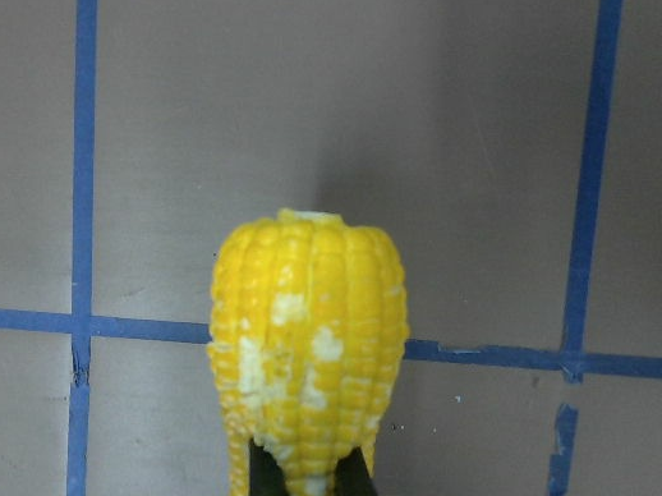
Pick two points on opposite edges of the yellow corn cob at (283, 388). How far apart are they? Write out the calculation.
Actual size ≈ 4.3 cm
Endpoints: (216, 385), (390, 393)
Size in pixels = √((390 - 216)² + (393 - 385)²) = 174 px
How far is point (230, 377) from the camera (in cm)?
14.2
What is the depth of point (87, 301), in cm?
29.5
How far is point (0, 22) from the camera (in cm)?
28.4
